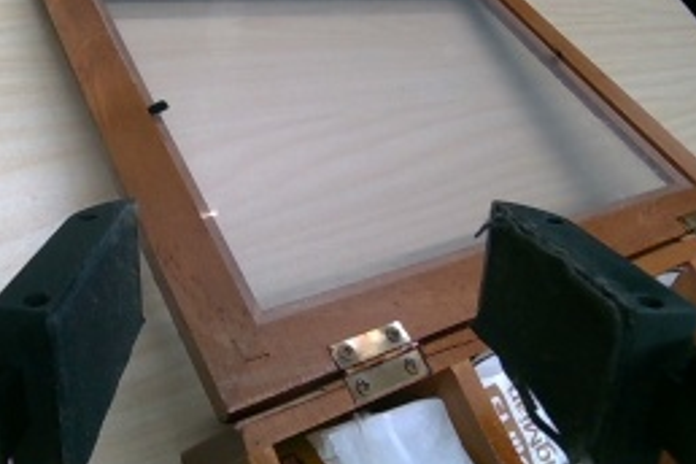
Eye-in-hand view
Q1. If the lid at (338, 98) and the hinge at (376, 357) were towed in a line straight toward the camera, would the lid at (338, 98) be in front?
A1. no

Q2. Is it false that the hinge at (376, 357) is closer to the camera than the lid at (338, 98)?
A2. no

